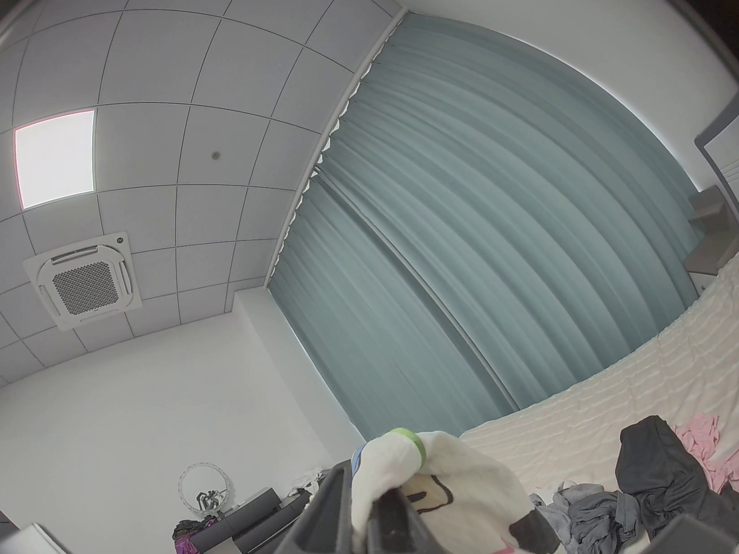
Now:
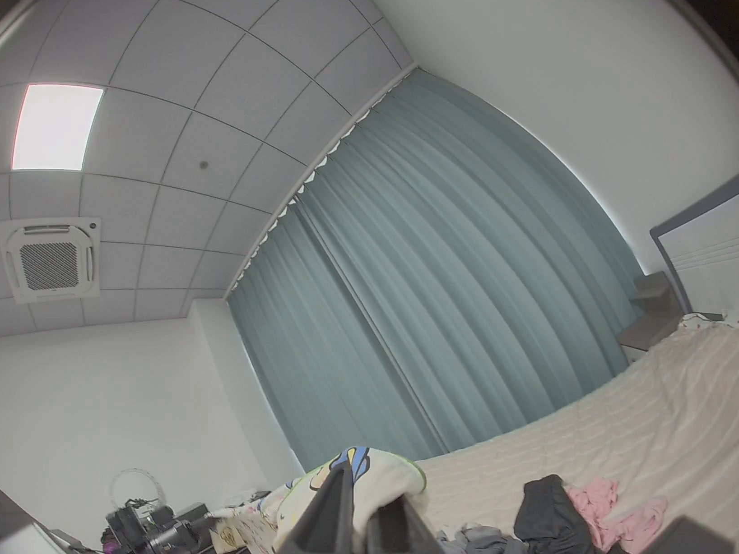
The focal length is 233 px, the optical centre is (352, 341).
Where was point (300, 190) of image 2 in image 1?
[319, 159]
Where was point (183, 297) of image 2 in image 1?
[225, 292]
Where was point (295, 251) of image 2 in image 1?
[327, 222]
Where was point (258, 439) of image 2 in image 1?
[319, 418]
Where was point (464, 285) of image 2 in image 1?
[516, 223]
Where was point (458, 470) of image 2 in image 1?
[537, 427]
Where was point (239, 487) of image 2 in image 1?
[305, 468]
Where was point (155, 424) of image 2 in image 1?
[216, 417]
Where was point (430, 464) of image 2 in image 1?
[502, 424]
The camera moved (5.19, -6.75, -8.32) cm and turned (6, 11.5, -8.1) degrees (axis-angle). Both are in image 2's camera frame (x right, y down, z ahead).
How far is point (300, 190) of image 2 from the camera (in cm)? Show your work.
Match in image 1: (319, 159)
Lens distortion: too large to triangulate
Estimated depth ≈ 202.0 cm
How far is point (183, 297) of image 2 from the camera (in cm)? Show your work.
Match in image 1: (225, 292)
Lens distortion: too large to triangulate
Estimated depth ≈ 244.5 cm
